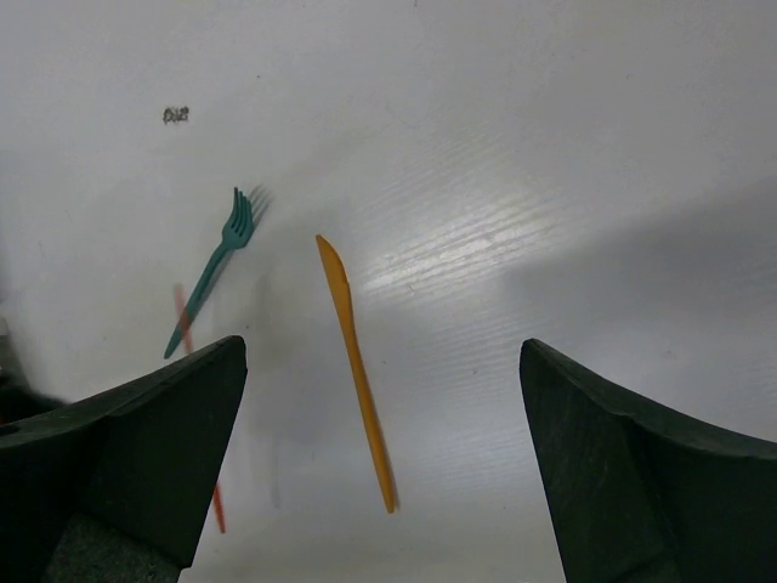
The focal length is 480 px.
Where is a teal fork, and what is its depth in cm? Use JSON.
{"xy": [249, 207], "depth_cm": 33.1}
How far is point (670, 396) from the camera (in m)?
0.231
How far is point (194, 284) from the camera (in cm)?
37.5
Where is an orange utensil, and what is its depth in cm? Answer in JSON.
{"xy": [333, 266], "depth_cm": 31.1}
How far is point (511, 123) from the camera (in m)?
0.247
